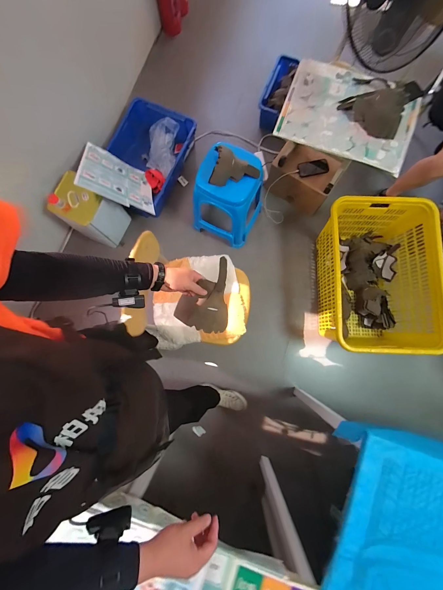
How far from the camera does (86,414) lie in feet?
1.098

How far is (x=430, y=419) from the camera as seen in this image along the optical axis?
1709 millimetres

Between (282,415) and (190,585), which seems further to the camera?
(282,415)

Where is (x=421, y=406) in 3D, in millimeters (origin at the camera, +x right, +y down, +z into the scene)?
(1419, 789, 1766)

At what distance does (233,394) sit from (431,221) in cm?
141.3

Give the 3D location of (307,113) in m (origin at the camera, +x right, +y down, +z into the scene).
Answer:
(0.397, -0.840, 1.150)

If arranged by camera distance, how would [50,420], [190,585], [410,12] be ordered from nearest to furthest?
[50,420]
[190,585]
[410,12]

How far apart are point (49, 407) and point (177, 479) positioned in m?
1.308

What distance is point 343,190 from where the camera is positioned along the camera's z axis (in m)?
1.734

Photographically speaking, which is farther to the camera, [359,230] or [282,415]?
[359,230]

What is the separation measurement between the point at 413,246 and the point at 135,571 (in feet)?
5.842

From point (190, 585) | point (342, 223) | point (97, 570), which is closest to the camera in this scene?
point (97, 570)

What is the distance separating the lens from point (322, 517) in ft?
4.689

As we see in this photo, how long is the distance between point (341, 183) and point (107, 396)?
1.879 metres

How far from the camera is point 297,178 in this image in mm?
1577

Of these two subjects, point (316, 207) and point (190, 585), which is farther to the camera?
point (316, 207)

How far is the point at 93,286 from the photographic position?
523 millimetres

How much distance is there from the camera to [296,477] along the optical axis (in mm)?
1752

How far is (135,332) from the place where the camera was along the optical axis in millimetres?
810

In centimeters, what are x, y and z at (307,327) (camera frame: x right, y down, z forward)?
(54.5, 20.4, 157.6)

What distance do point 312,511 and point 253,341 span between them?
1.123m

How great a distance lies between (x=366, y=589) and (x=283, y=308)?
1218 mm

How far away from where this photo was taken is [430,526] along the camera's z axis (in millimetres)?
686
